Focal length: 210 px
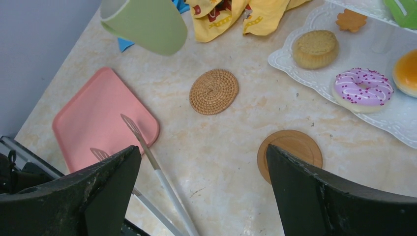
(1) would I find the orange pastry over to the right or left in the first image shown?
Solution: Right.
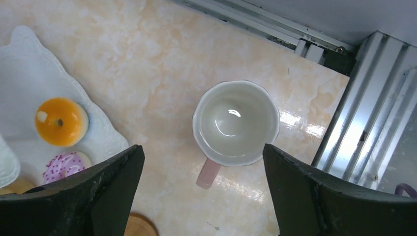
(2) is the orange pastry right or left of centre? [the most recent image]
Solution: Left.
